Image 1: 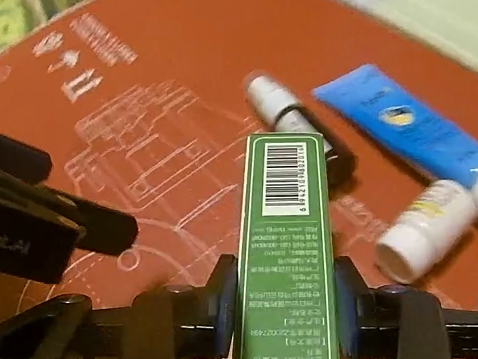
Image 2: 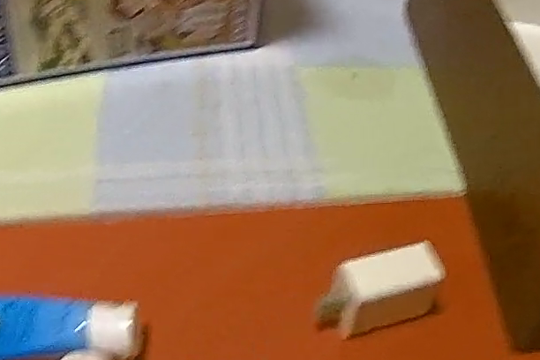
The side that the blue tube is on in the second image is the left.
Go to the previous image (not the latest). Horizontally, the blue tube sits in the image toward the right.
